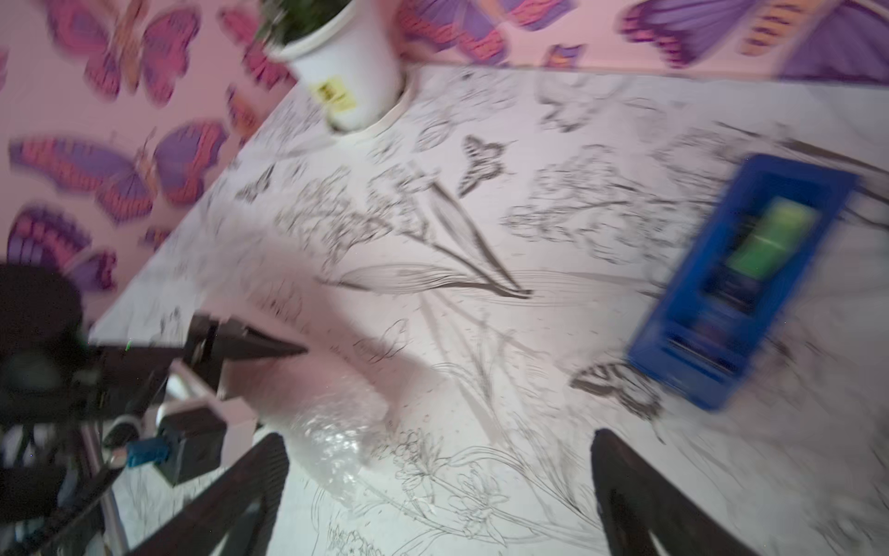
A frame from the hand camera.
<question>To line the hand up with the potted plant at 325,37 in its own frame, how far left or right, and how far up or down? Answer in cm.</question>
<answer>Left by 14.0 cm, up by 15.7 cm.</answer>
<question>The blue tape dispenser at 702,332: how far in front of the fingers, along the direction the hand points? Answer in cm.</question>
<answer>About 9.6 cm.</answer>
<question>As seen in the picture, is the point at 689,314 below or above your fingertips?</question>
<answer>Above.</answer>
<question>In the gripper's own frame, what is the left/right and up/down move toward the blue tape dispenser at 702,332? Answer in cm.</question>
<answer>Right by 16.3 cm, down by 2.9 cm.</answer>
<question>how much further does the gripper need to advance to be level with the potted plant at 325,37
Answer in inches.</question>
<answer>About 15.5 in.</answer>
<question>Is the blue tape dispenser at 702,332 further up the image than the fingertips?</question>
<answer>Yes.</answer>
